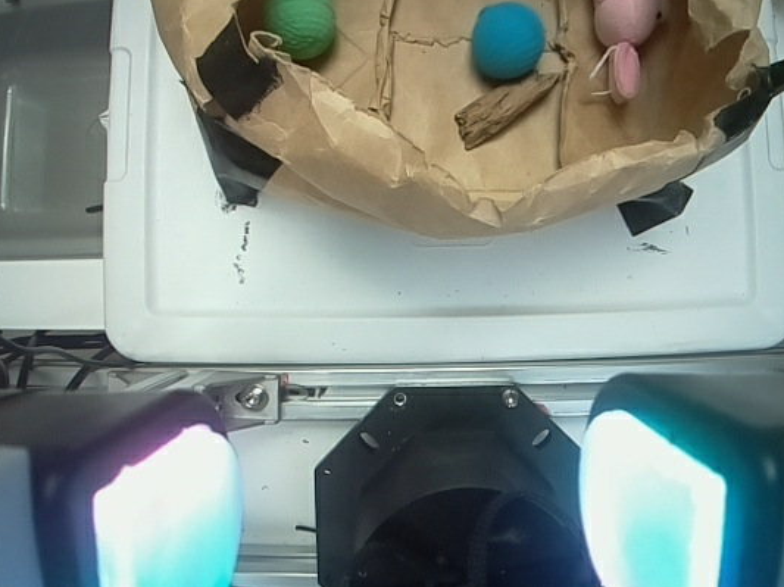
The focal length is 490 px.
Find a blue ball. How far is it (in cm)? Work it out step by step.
Pixel: (508, 30)
Endpoints: (508, 3), (508, 78)
Size in the image = 78 - 3 = 75 px
Real size ≈ 3.9 cm
Depth = focal length * real size / size in the image = 490 * 3.9 / 75 = 25.5 cm
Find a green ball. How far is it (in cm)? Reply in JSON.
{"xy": [299, 11], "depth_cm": 26.3}
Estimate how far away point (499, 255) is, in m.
0.278
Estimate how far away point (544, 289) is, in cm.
27.6
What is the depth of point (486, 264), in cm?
27.8
